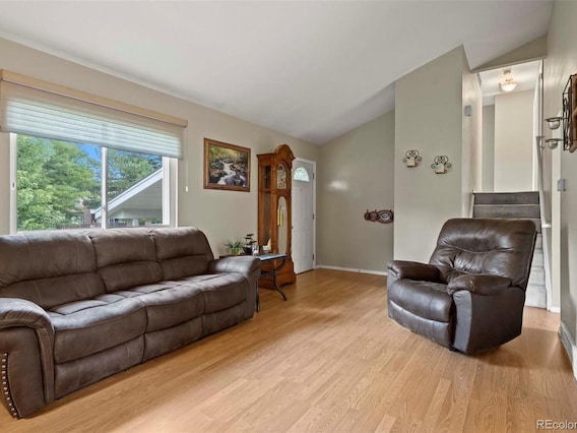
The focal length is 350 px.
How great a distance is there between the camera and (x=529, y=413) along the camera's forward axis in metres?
2.09

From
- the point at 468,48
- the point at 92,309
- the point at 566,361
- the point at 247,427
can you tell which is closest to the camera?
the point at 247,427

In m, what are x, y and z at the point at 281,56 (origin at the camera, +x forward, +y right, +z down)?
(3.76, -0.07, -1.73)

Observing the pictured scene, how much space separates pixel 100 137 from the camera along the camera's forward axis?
10.5ft

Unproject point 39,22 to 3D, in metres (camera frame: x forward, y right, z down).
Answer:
(2.51, -1.84, -1.43)

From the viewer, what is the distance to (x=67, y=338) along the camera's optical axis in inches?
82.3

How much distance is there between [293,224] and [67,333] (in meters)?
4.42

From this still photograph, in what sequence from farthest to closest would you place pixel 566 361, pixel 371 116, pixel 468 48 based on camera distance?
pixel 371 116, pixel 468 48, pixel 566 361

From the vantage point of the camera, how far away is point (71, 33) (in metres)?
2.67

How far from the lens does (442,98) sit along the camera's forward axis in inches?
192

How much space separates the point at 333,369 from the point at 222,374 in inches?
31.9

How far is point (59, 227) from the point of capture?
303 cm

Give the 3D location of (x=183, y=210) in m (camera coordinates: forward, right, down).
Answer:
(4.10, -1.25, -0.07)

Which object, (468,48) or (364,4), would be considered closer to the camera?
(364,4)

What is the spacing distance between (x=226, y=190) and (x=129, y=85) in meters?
1.75

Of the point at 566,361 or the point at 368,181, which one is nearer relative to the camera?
the point at 566,361

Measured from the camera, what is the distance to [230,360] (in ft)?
8.89

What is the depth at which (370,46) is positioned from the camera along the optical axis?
4.10 m

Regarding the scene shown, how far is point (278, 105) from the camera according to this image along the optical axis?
192 inches

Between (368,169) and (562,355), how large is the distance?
4174mm

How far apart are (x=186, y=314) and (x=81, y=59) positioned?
7.88 feet

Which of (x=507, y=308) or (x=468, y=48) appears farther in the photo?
(x=468, y=48)

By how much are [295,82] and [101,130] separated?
93.4 inches
